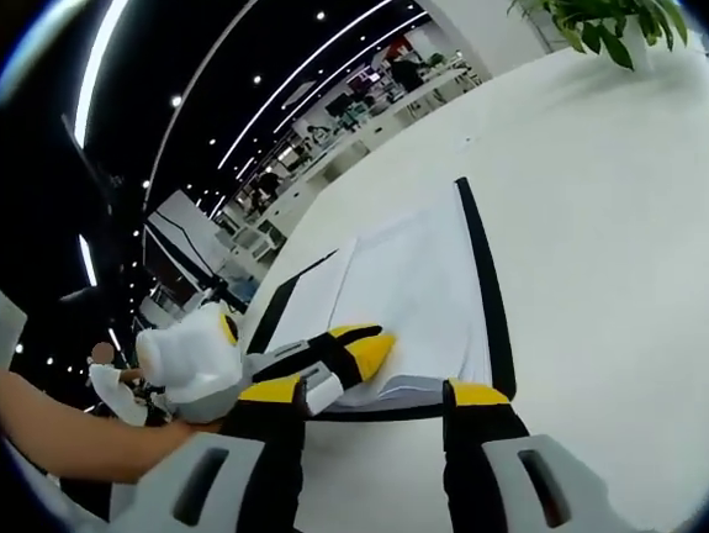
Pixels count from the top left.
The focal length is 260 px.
depth of the spot at (507, 142) (millimeters): 328
the spot at (292, 254) or the spot at (196, 196) in front: spot at (292, 254)
more remote of the spot at (519, 346) and the spot at (328, 386): spot at (328, 386)
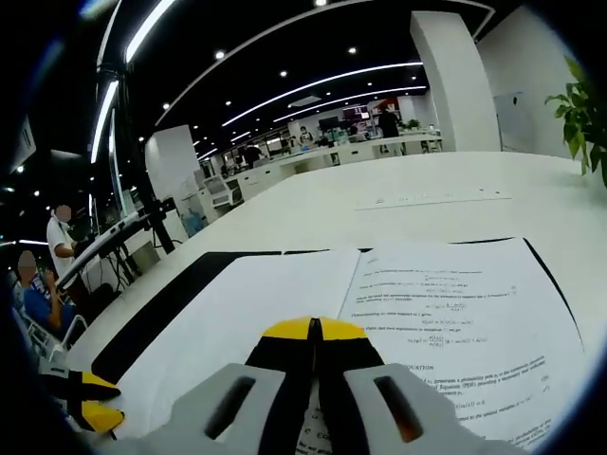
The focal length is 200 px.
depth of the spot at (283, 130) (millimeters): 5404
the spot at (379, 274) or the spot at (406, 296) in front: spot at (406, 296)
more remote of the spot at (405, 308) and the spot at (271, 308): spot at (271, 308)
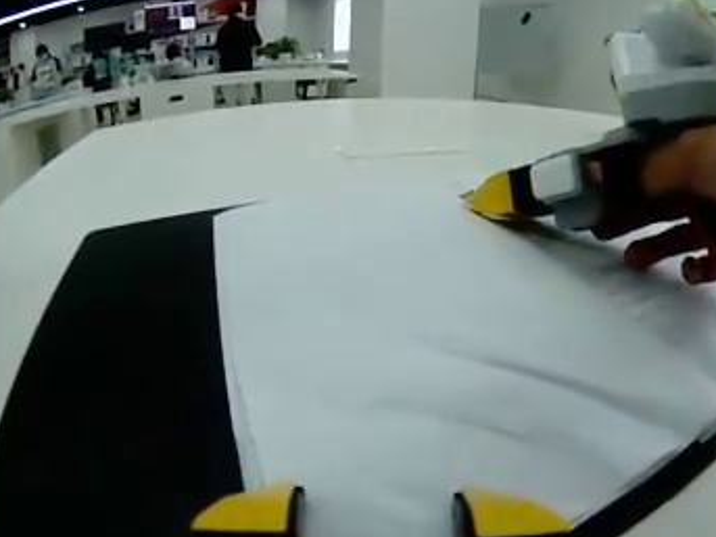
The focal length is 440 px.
depth of the spot at (136, 178) (millimeters): 442
the spot at (282, 339) or the spot at (483, 55) in front: spot at (282, 339)
more remote of the spot at (67, 195) and the spot at (474, 483): spot at (67, 195)
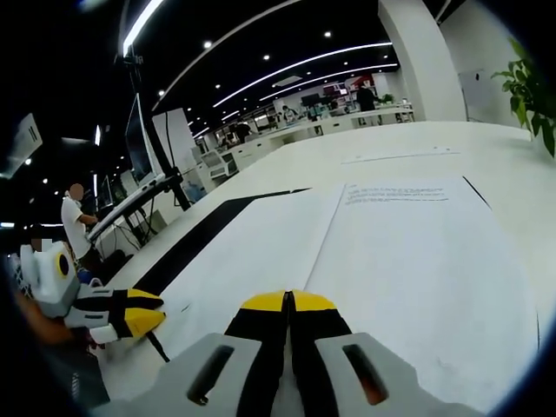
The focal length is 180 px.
depth of the spot at (227, 237) (millimeters): 258
the spot at (158, 242) or the spot at (264, 100) in front: spot at (158, 242)
more remote of the spot at (194, 180) and the spot at (195, 301): spot at (194, 180)
